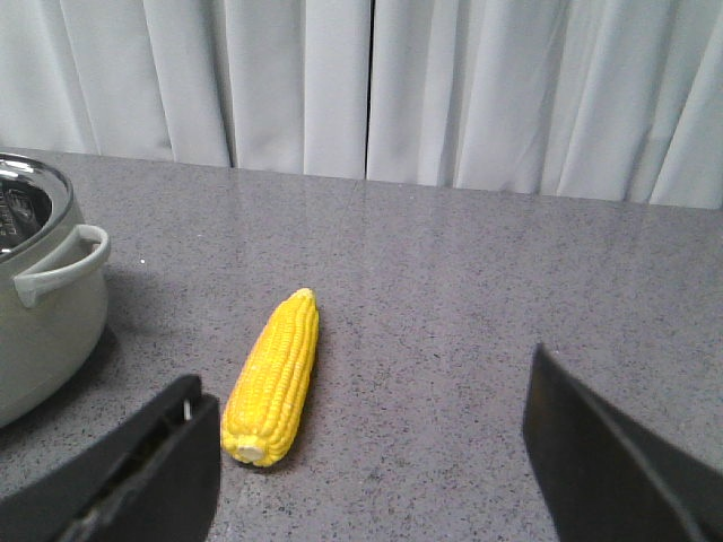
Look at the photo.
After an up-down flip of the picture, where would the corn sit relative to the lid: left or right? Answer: right
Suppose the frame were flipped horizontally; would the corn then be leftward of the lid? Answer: yes
